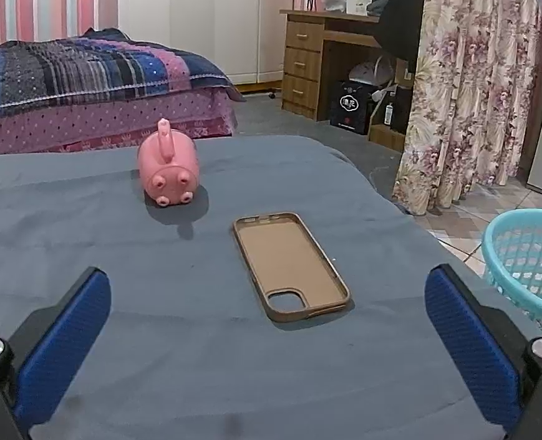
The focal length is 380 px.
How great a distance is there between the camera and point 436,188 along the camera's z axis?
1.377 m

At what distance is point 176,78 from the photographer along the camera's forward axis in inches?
51.03

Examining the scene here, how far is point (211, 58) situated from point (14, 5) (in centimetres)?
171.8

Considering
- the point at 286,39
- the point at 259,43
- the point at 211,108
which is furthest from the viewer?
the point at 259,43

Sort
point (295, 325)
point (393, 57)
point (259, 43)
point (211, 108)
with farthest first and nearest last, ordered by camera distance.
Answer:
point (259, 43) → point (393, 57) → point (211, 108) → point (295, 325)

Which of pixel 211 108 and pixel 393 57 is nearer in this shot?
pixel 211 108

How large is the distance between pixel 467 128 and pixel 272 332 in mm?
1316

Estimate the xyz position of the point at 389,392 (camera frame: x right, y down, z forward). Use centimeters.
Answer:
(8.4, 12.7, 24.9)

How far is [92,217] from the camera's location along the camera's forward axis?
0.416m

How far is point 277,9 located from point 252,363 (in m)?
3.296

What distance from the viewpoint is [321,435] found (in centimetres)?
22.0

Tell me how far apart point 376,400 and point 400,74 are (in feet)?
6.858

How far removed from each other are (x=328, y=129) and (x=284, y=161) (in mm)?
1912

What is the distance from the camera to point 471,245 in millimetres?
1280

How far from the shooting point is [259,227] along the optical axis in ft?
1.389

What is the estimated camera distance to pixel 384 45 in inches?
69.82

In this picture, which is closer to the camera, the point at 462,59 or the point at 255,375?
the point at 255,375

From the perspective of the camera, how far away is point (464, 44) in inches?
42.98

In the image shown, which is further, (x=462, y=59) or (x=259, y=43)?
(x=259, y=43)

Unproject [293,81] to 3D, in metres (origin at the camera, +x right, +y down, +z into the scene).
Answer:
(0.163, -0.980, 2.616)

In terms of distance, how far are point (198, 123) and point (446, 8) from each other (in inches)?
38.95

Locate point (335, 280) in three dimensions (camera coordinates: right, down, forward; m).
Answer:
(0.059, 0.057, 0.352)

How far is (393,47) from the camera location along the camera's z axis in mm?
1727
